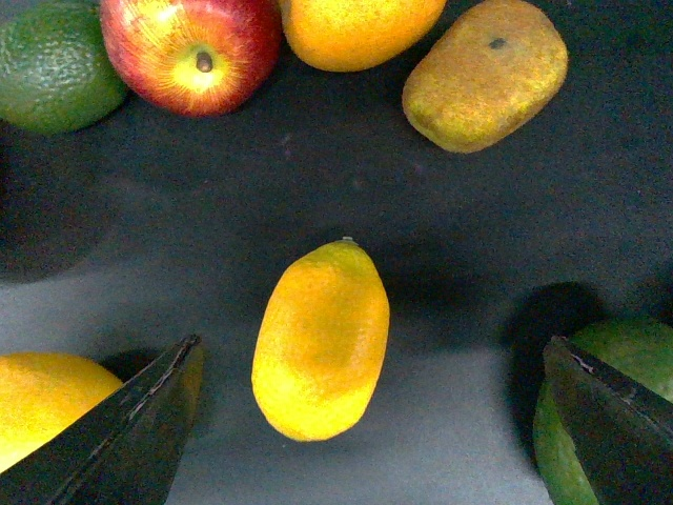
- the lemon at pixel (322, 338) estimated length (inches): 3
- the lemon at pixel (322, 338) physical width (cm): 5
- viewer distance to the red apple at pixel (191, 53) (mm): 178
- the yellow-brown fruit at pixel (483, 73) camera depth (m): 0.17
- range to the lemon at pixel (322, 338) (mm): 156
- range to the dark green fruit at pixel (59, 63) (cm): 20
